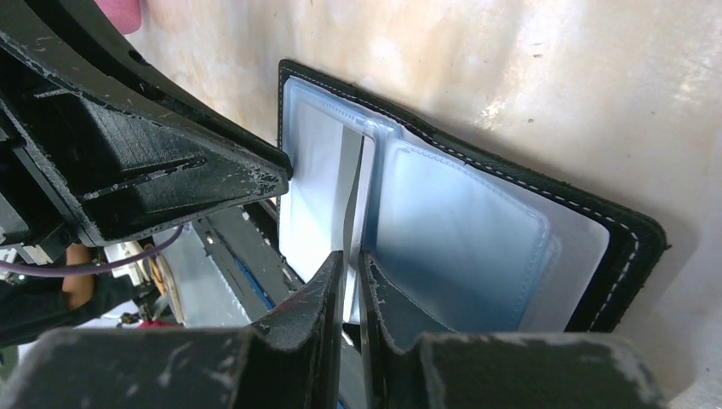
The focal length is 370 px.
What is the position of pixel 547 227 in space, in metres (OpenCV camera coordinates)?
(0.045, 0.005, 0.088)

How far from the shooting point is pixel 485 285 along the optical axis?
0.107 m

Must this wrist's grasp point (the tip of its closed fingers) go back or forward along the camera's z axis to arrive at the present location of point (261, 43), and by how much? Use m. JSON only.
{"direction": "forward", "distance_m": 0.034}

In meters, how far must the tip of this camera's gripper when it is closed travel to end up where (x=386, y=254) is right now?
0.017

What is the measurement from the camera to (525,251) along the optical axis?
0.309 feet

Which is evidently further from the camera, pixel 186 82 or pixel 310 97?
pixel 186 82

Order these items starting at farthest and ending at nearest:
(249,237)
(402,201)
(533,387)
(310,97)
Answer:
(249,237), (310,97), (402,201), (533,387)

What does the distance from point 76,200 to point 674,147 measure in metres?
0.182

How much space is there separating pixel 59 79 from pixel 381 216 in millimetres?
116

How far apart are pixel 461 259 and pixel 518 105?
0.047m

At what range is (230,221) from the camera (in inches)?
12.16

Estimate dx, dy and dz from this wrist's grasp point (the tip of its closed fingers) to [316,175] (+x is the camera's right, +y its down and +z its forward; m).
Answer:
(-0.016, -0.034, 0.011)

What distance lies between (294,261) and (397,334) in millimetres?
137

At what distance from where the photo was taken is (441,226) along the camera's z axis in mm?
114

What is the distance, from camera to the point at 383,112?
12.1cm

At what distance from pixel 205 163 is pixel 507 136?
11.3 cm

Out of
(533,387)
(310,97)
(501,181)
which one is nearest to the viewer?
(533,387)

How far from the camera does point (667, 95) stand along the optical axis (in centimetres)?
6.7

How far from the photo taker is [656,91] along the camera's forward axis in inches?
2.70

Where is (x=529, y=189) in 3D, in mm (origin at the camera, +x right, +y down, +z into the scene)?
(41, -4, 89)

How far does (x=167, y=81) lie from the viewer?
6.21 inches

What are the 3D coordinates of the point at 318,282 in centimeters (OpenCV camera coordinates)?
(-1.2, 2.2, 10.6)

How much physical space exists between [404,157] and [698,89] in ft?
0.232

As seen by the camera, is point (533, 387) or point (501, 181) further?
point (501, 181)

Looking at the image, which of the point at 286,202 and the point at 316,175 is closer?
the point at 316,175

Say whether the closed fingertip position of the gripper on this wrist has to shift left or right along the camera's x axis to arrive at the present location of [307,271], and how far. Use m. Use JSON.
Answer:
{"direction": "left", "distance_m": 0.024}

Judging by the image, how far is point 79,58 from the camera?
12.8 centimetres
